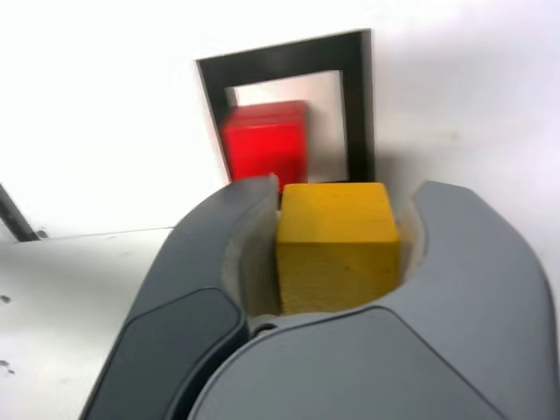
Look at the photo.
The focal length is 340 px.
Input: Has the yellow cube located at column 338, row 248 got more than 8 inches of space between it and the camera? (yes/no)
Output: no
Input: How far from the yellow cube located at column 338, row 248 is pixel column 355, row 194? Roughly is fine.
Output: 1 inch
Input: Which one is more distant from the lens: pixel column 375, row 168 or pixel column 355, row 194?
Output: pixel column 375, row 168
Input: what depth is pixel column 402, row 73 at
Roughly is fine.
Output: 7 inches
Input: whats closer to the camera pixel column 334, row 95 or pixel column 81, row 294
Output: pixel column 334, row 95
Input: Please estimate how far pixel column 375, row 168 lies from pixel column 374, row 349. Roughly is fine.
Output: 7 inches
Input: Need the farther of pixel column 355, row 283 and pixel column 374, row 349 from the camera.
Output: pixel column 355, row 283
Input: How far apart are pixel column 334, row 95 and pixel column 81, row 294 in real space, point to point? Roughly is fine.
Output: 11 inches
